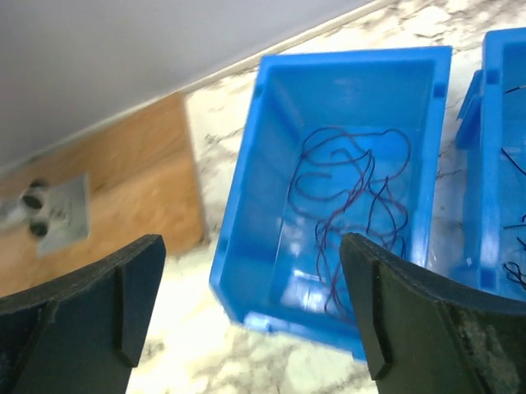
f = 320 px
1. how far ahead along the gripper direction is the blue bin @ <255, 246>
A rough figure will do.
3 in.
